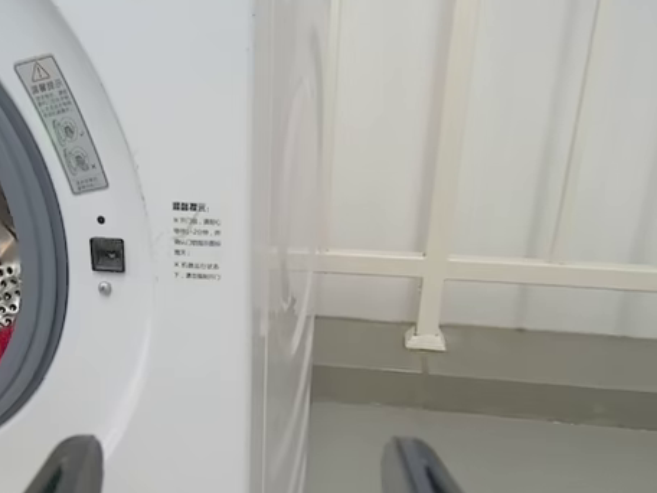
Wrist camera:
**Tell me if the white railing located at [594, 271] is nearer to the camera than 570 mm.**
No.

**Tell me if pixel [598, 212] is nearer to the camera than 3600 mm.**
Yes.

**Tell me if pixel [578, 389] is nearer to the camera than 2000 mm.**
Yes.

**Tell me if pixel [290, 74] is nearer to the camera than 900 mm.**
Yes.

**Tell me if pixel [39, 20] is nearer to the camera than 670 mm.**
Yes.

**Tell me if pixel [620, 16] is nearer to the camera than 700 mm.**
No.

